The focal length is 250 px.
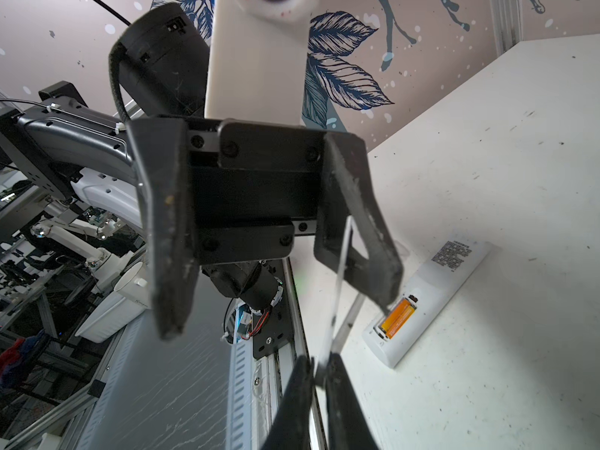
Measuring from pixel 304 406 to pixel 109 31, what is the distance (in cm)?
70.4

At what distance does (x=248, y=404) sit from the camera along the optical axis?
0.353 meters

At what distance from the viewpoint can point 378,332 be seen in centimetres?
29.1

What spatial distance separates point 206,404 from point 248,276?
187mm

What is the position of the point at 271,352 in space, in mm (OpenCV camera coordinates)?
(-40, 178, 386)

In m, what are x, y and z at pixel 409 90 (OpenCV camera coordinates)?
(0.290, -0.331, 0.639)

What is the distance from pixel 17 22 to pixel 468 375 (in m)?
0.864

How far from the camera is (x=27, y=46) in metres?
0.510

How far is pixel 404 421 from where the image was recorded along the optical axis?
239 mm

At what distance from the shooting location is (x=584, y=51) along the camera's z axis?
0.413 m

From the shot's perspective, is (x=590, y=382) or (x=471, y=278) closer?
(x=590, y=382)

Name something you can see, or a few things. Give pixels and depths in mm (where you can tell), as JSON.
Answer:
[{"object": "thin white plate", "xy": [335, 308]}, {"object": "batteries", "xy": [397, 317], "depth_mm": 288}, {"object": "remote control", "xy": [442, 280], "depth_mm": 283}]

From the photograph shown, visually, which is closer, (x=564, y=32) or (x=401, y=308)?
(x=401, y=308)

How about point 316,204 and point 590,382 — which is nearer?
point 316,204

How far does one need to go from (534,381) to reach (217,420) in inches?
14.80

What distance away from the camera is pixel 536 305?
9.10 inches

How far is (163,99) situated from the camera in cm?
17.4

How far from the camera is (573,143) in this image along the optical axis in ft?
1.028
